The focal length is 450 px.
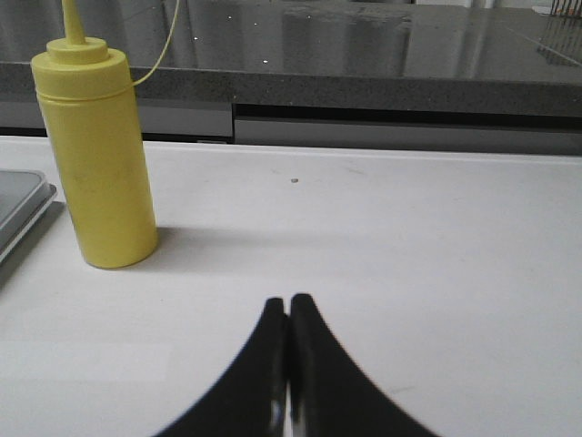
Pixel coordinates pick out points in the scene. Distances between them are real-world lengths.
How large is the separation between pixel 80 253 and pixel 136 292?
3.02 inches

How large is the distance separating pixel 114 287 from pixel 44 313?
0.050m

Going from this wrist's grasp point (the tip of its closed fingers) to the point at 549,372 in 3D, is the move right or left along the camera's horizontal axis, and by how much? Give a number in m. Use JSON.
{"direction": "right", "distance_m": 0.167}

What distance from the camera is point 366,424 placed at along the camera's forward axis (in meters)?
0.063

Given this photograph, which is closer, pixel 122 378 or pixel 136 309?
pixel 122 378

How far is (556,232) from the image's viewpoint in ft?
1.412

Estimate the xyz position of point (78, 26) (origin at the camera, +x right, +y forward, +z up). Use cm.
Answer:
(-13.6, 29.3, 11.7)

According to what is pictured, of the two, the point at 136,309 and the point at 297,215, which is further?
the point at 297,215

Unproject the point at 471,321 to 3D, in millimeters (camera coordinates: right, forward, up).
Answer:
(134, 330, -83)

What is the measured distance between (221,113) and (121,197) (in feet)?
0.878

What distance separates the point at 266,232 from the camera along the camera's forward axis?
421 mm

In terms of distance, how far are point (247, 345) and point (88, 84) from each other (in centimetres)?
25.5

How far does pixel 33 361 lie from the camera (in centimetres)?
29.1

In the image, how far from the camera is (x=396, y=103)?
538mm

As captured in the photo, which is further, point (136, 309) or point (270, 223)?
point (270, 223)

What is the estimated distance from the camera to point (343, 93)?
535 millimetres

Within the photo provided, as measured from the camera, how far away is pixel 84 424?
25.6 cm

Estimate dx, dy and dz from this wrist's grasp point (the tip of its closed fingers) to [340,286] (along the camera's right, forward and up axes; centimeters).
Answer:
(3.9, 24.3, -3.1)

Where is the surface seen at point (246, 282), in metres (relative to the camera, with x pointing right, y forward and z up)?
(-0.033, 0.360, -0.060)

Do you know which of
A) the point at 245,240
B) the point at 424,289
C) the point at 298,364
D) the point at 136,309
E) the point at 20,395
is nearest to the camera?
the point at 298,364

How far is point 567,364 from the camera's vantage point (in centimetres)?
29.9

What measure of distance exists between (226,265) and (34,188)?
0.622ft

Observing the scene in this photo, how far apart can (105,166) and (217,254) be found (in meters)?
0.122

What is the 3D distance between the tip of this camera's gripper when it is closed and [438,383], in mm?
207

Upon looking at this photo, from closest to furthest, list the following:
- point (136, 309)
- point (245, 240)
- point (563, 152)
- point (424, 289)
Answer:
point (136, 309) → point (424, 289) → point (245, 240) → point (563, 152)

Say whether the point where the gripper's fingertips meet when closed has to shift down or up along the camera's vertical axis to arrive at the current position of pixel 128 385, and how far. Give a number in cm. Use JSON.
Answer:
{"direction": "down", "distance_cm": 7.7}

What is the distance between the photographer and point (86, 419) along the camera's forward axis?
0.848 feet
